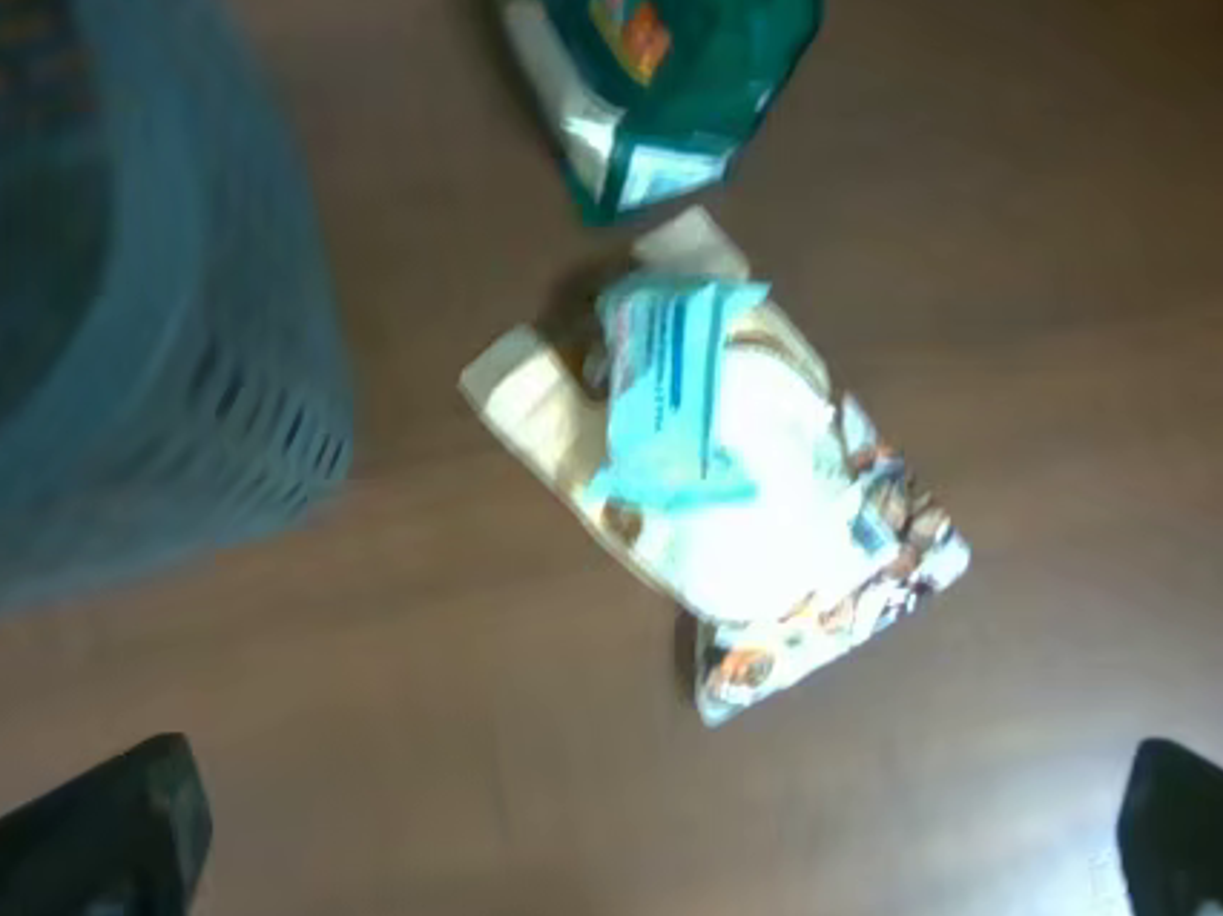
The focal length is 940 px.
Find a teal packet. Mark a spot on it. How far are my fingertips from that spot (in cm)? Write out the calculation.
Where the fingertips would meet: at (664, 784), depth: about 9.5 cm
Teal packet: at (670, 472), depth: about 41.4 cm
Forward = object depth - fingertip depth = 41.4 - 9.5 = 31.9 cm
Right of the fingertips: about 0.2 cm
Down from the fingertips: about -2.1 cm
Total distance = sqrt(forward^2 + right^2 + down^2) = sqrt(31.9^2 + 0.2^2 + (-2.1)^2) = 32.0 cm
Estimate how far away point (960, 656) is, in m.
0.450
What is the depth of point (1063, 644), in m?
0.452
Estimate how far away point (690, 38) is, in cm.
36.8
